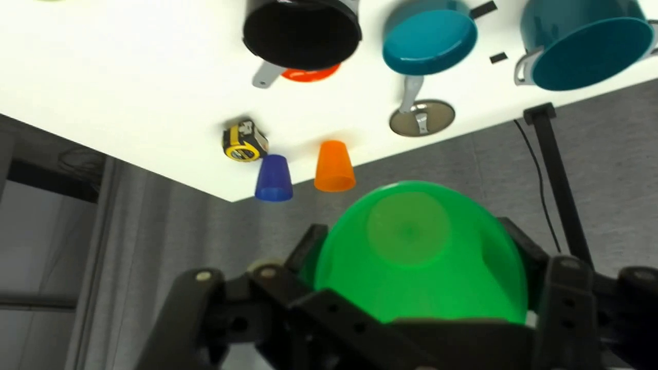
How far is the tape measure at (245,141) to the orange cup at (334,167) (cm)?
~16.8 centimetres

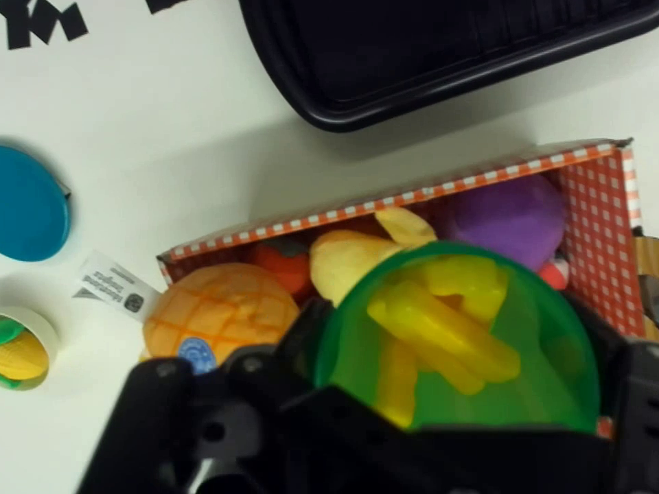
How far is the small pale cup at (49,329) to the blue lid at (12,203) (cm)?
~11.5 centimetres

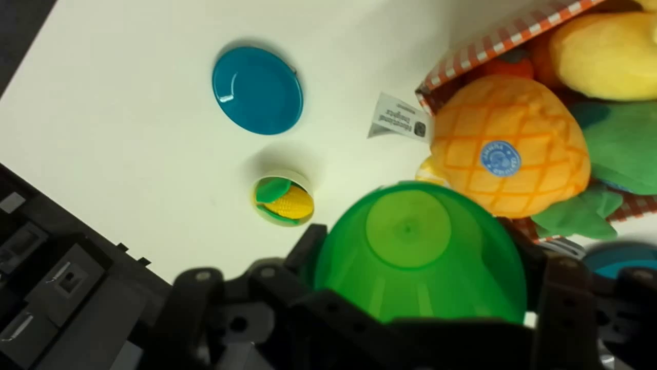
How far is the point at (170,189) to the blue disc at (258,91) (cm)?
~23.0 centimetres

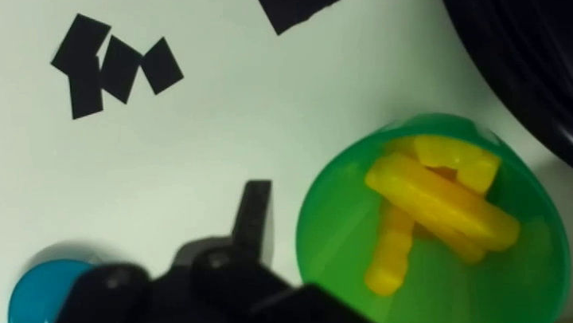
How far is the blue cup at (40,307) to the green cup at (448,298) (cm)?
~22.4 centimetres

